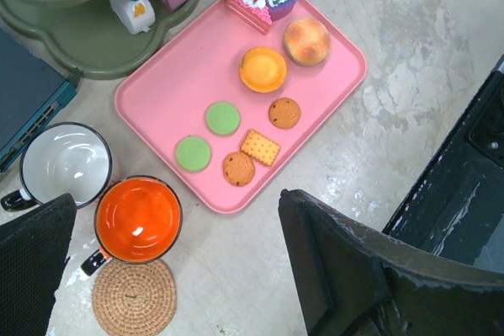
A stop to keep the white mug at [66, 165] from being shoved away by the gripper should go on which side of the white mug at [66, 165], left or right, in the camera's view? left
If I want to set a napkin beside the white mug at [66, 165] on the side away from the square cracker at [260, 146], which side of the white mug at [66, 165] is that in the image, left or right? left
